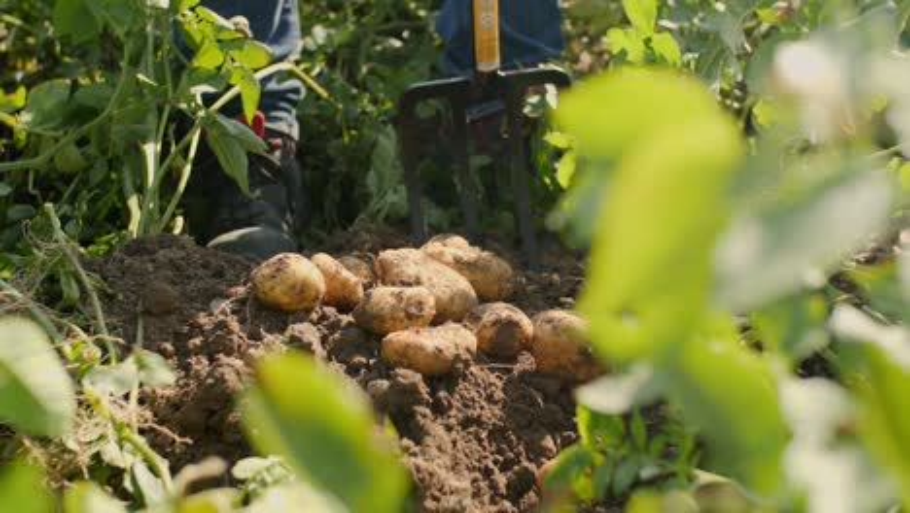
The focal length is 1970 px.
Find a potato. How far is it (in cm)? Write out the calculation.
Position in the image: (430, 278)
Edge pixels: (380, 253), (475, 306)
Apparent size = √((475 − 380)² + (306 − 253)²) = 109 px
Real size ≈ 11.1 cm
Depth = focal length × real size / apparent size = 1970 × 11.1 / 109 = 200.6 cm
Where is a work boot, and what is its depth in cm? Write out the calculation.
Position in the image: (245, 212)
Edge pixels: (191, 232), (300, 177)
Apparent size = √((300 − 191)² + (232 − 177)²) = 122 px
Real size ≈ 14.5 cm
Depth = focal length × real size / apparent size = 1970 × 14.5 / 122 = 234.1 cm
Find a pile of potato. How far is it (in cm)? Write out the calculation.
Position in the image: (430, 306)
Edge pixels: (259, 267), (590, 348)
Apparent size = √((590 − 259)² + (348 − 267)²) = 341 px
Real size ≈ 33.5 cm
Depth = focal length × real size / apparent size = 1970 × 33.5 / 341 = 193.5 cm
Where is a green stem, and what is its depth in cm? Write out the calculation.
Position in the image: (82, 280)
Edge pixels: (47, 205), (115, 360)
Apparent size = √((115 − 47)² + (360 − 205)²) = 169 px
Real size ≈ 16.8 cm
Depth = focal length × real size / apparent size = 1970 × 16.8 / 169 = 195.8 cm
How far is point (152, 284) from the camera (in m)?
1.943
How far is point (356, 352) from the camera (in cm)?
190.5
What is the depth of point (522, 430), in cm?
184.3
